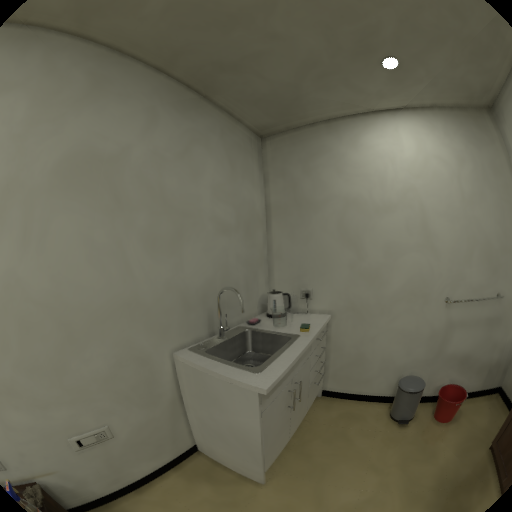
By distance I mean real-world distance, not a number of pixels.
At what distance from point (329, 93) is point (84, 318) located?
7.136 feet

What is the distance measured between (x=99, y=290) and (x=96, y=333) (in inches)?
7.86

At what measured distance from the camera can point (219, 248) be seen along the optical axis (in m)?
1.447

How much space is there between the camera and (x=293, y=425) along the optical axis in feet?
3.532

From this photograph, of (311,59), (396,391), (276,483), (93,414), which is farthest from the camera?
(396,391)

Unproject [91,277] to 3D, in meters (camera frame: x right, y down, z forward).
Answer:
(-0.722, 0.094, 0.706)

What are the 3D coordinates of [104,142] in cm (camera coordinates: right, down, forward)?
(-74.7, -56.0, 71.9)

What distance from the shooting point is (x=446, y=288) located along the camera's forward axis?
3.747 ft

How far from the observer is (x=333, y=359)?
5.468 feet

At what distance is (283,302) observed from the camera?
1.779 m

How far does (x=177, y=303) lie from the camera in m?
1.115

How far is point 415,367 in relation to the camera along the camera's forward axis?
4.069 ft

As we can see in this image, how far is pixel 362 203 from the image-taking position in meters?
1.529

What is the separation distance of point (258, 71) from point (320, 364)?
236.5 centimetres

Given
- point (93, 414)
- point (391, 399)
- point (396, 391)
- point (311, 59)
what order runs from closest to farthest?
point (93, 414), point (311, 59), point (396, 391), point (391, 399)

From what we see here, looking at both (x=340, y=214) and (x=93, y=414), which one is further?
(x=340, y=214)

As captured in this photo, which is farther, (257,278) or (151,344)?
(257,278)

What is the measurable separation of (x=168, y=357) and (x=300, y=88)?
209.1 centimetres

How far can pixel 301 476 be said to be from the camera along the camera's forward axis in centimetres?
76.9

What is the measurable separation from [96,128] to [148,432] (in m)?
1.670

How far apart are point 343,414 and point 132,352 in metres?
1.762

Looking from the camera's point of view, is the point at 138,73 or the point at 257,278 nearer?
the point at 138,73

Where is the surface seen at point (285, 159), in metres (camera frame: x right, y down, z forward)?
(0.293, -0.960, 1.893)
